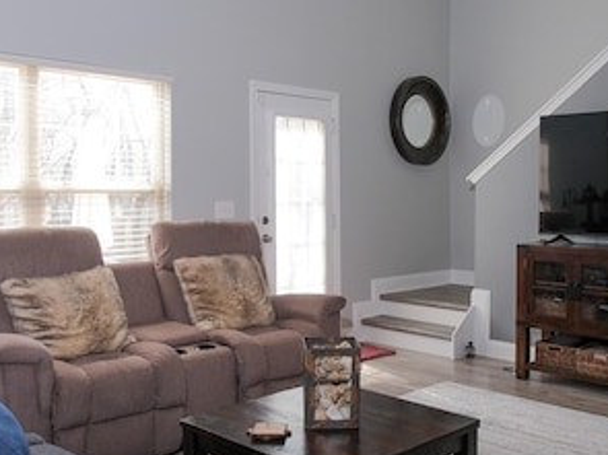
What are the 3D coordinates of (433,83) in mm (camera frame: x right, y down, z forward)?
(1207, -1338, 6740)

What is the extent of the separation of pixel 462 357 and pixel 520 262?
992 millimetres

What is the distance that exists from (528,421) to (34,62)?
3379 mm

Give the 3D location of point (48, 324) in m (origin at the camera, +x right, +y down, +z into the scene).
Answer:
(-1.16, 0.44, 3.36)

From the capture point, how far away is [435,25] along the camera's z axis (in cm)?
681

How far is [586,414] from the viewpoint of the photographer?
3965 mm

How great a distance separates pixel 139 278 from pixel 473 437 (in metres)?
2.23

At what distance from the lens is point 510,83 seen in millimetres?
6522

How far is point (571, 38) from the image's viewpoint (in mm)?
6109

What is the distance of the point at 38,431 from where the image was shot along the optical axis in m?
3.00

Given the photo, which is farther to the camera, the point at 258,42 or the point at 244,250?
the point at 258,42

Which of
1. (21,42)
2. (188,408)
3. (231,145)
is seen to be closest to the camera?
(188,408)

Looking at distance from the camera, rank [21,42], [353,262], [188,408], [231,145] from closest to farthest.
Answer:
1. [188,408]
2. [21,42]
3. [231,145]
4. [353,262]

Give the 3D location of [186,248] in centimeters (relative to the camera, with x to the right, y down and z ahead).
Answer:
(-67, 12, 423)

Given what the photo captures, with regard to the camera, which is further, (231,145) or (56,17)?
(231,145)

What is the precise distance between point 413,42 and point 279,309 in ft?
11.0

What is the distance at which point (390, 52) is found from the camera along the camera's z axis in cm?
636

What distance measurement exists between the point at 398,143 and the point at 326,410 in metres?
4.27

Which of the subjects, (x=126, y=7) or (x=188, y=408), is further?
(x=126, y=7)

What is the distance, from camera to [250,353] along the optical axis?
366 centimetres

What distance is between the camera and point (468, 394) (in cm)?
439

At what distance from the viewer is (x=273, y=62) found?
5.43 meters

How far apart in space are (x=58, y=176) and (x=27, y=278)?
1067 mm
